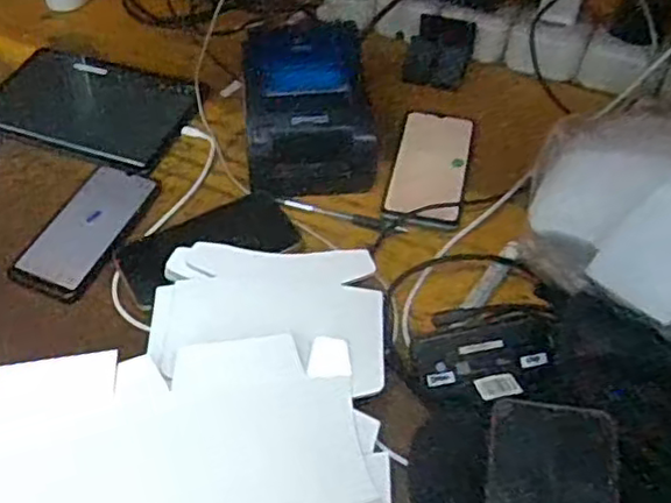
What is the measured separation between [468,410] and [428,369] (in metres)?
0.041

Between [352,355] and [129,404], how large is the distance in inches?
7.12

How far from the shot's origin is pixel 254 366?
572 millimetres

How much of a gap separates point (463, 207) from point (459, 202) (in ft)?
0.037

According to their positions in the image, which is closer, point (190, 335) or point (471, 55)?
point (190, 335)

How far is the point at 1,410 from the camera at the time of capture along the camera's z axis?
0.540 m

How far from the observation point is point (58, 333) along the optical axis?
0.605m

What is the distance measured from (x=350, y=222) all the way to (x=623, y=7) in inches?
14.35

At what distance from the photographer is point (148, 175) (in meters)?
0.741

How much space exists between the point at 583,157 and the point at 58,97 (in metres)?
0.579

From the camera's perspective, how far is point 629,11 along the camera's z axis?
0.800 metres

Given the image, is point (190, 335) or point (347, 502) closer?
point (347, 502)

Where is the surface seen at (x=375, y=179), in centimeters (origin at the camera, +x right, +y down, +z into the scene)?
(3.5, -7.3, 75.0)

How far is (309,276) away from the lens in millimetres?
640

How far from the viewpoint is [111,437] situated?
54.8 centimetres

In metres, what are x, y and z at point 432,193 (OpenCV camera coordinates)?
(0.086, -0.056, 0.720)

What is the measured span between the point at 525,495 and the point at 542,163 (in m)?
0.268

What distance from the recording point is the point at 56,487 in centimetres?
52.3

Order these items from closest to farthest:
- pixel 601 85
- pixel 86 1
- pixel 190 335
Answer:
pixel 190 335, pixel 601 85, pixel 86 1

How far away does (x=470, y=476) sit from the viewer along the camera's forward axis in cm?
53.7

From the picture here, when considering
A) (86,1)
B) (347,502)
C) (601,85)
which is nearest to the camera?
(347,502)

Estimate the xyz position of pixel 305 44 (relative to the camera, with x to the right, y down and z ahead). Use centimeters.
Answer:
(-3.4, -21.1, 74.1)
